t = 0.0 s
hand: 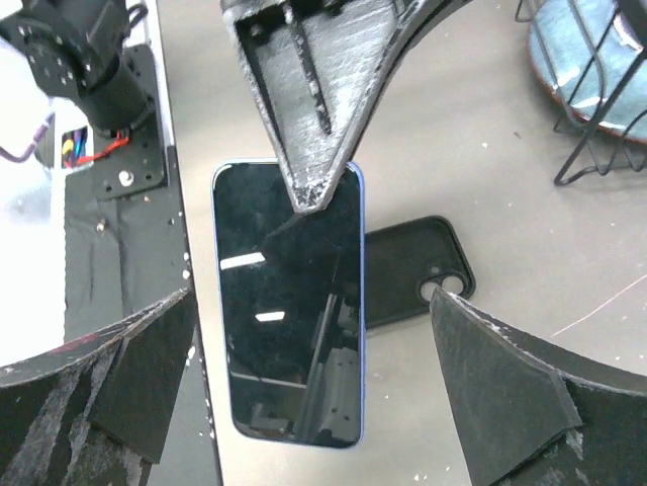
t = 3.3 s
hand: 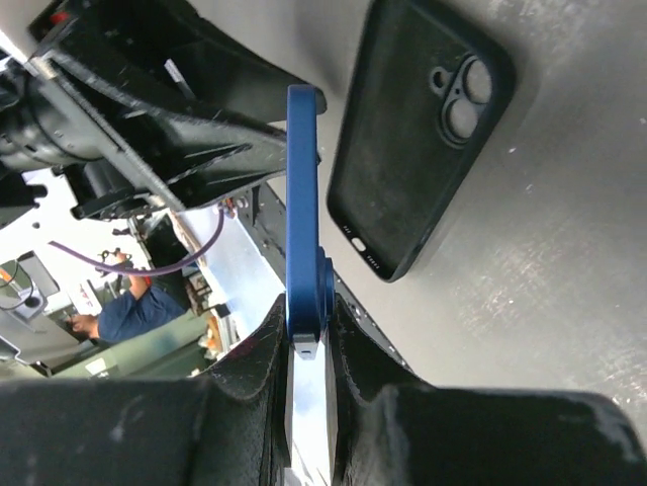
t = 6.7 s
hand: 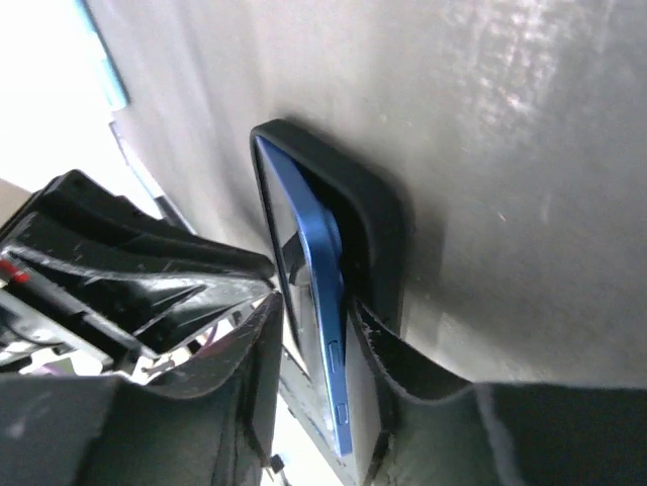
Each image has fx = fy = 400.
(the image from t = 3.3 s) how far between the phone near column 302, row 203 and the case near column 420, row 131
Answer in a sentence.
Measured in 3D, the distance from the phone near column 302, row 203 to the case near column 420, row 131 is 10.5 cm.
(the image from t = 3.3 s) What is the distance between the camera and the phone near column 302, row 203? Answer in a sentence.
The distance from the camera to the phone near column 302, row 203 is 10.6 cm.
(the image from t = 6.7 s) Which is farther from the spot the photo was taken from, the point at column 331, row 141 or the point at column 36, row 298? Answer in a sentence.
Of the pair the point at column 331, row 141 and the point at column 36, row 298, the one farther out is the point at column 36, row 298.
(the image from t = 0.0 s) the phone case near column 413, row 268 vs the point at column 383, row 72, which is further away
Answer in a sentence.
Of the phone case near column 413, row 268 and the point at column 383, row 72, the camera is farther from the phone case near column 413, row 268.
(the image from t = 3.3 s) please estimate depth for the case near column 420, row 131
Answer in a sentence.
The camera is separated from the case near column 420, row 131 by 18.7 cm.
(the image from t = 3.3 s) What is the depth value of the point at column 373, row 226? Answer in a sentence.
The z-distance from the camera to the point at column 373, row 226 is 25.2 cm.
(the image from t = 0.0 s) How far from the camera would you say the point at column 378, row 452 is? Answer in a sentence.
The point at column 378, row 452 has a depth from the camera of 27.8 cm.
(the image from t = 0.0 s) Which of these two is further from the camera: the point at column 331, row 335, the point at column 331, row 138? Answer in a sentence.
Of the point at column 331, row 335 and the point at column 331, row 138, the one sitting further away is the point at column 331, row 335.
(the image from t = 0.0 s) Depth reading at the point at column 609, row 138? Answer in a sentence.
From where the picture was taken, the point at column 609, row 138 is about 34.7 cm away.
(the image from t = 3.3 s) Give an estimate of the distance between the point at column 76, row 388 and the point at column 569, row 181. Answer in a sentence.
Measured point to point, the point at column 76, row 388 and the point at column 569, row 181 are 15.6 cm apart.
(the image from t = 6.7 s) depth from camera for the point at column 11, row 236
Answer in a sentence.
The range from the camera to the point at column 11, row 236 is 17.7 cm.
